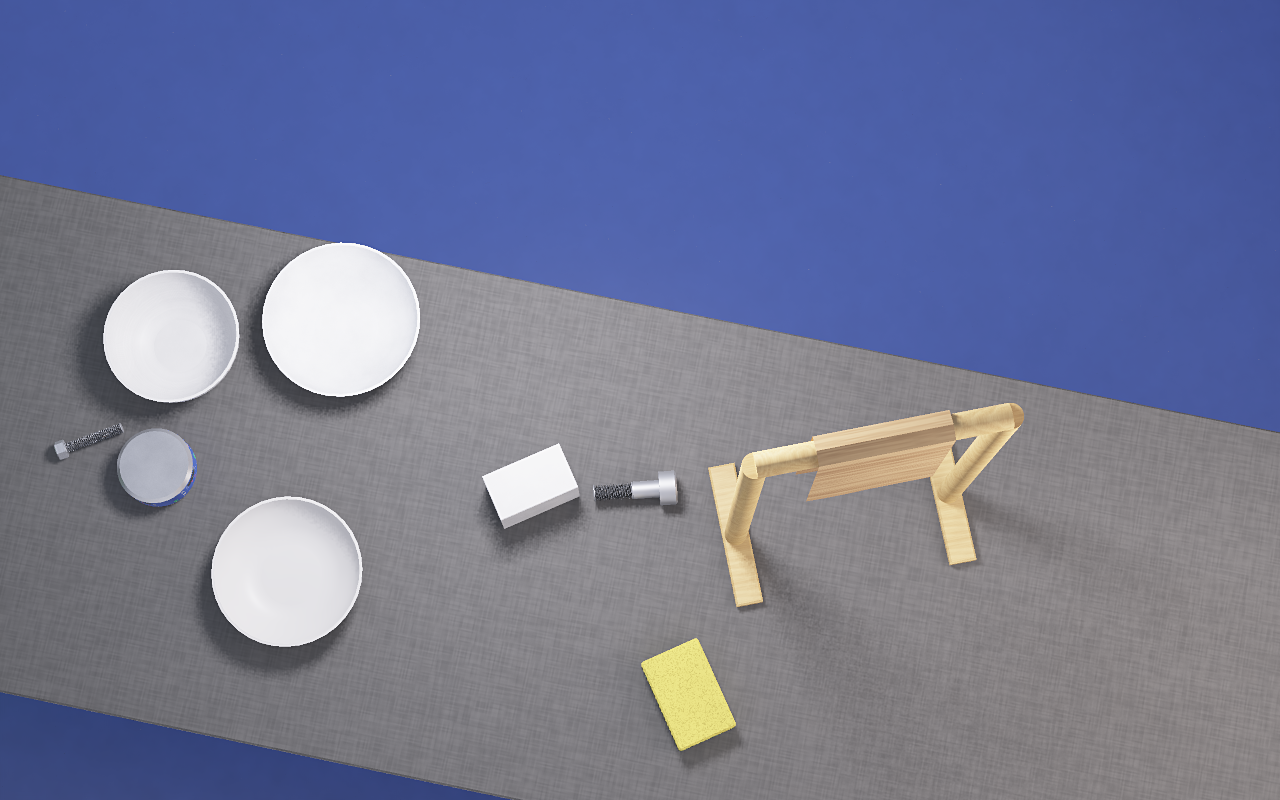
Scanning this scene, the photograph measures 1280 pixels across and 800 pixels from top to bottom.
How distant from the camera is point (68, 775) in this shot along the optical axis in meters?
3.290

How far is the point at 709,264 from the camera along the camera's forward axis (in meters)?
3.433

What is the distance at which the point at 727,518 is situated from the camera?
2647mm

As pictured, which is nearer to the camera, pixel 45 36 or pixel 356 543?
pixel 356 543

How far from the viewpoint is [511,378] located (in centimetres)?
269.0

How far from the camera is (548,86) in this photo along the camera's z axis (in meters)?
3.486

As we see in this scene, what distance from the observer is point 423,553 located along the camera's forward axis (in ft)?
8.698

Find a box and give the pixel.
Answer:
(531, 486)

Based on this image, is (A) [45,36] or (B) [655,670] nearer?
(B) [655,670]

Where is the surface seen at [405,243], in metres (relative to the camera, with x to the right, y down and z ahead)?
(-0.342, -0.228, 3.439)

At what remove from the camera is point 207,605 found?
264.0 centimetres

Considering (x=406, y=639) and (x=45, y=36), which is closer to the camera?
(x=406, y=639)

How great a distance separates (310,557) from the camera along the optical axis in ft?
8.682

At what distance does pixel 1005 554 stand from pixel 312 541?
0.779m

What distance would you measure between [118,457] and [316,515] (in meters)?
0.232

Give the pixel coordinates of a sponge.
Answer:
(688, 694)

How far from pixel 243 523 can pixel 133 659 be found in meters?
0.195

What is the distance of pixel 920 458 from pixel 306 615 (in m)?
0.769

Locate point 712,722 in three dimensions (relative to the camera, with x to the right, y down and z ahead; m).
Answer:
(0.080, 0.354, 2.588)
